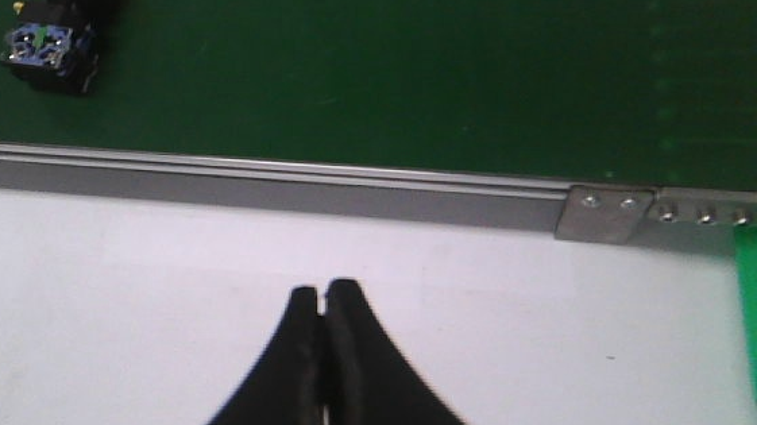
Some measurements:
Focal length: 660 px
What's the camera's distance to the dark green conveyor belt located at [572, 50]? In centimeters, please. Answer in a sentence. The z-distance from the camera to the dark green conveyor belt located at [572, 50] is 30.7 cm.
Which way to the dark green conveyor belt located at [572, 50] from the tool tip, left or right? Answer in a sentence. The dark green conveyor belt located at [572, 50] is positioned to the gripper's right.
